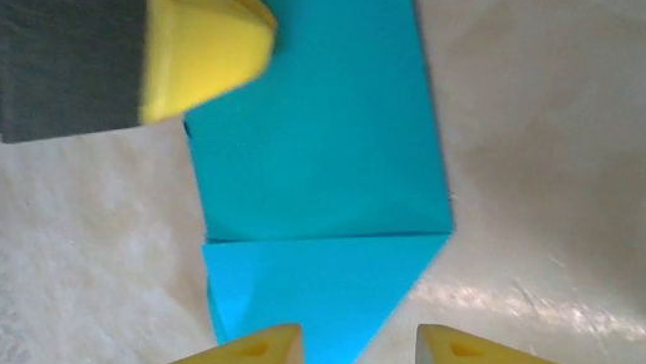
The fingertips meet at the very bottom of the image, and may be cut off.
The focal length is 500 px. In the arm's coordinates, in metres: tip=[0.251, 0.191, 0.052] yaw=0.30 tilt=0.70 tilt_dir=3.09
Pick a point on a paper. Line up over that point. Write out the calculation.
Paper: pixel (320, 144)
Going straight down, the gripper lands at: (464, 270)
Gap right in the image ≈ -0.047 m
Gap up in the image ≈ 0.027 m
Image right, in the arm's axes = (cos(yaw), sin(yaw)) = (cos(0.30), sin(0.30)) = (0.955, 0.296)
Image up, in the arm's axes = (-sin(yaw), cos(yaw)) = (-0.296, 0.955)
Move = gap right × image right + gap up × image up = -0.047 × (0.955, 0.296) + 0.027 × (-0.296, 0.955) = (-0.053, 0.012) m
Target = tip + move = (0.251, 0.191) + (-0.053, 0.012) = (0.198, 0.203) m
Distance to move = √((-0.053)² + 0.012²) = 0.054 m
Lined up before the move (within 0.02 m)? 0.054 ≥ 0.02, so no
